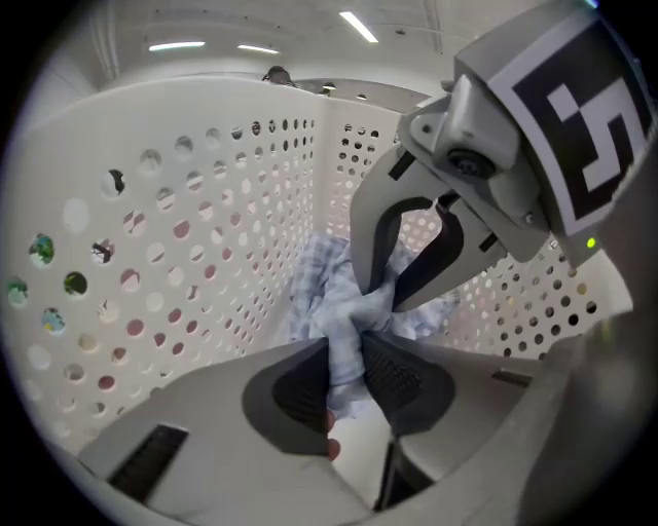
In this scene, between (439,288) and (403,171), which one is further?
(439,288)

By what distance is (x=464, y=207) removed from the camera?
78mm

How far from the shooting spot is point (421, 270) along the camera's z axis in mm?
117

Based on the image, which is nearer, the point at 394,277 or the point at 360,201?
the point at 360,201

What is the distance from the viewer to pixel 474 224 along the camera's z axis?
0.262 feet

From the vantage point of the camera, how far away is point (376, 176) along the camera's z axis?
0.305ft

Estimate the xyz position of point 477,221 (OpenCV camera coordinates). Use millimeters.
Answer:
(86, -23, 78)

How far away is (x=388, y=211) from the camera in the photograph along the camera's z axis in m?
0.101

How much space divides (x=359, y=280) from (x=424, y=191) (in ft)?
0.272

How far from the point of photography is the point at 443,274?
0.335ft

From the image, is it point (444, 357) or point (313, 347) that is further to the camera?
point (313, 347)

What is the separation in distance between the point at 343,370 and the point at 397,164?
12.1 cm

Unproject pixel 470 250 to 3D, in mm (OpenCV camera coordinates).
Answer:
(90, -5, 89)

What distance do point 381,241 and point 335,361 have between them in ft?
0.284

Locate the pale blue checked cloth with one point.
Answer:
(327, 299)

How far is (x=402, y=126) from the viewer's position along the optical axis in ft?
0.224

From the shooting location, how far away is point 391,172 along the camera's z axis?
0.088 metres

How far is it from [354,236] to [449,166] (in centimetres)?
7.5
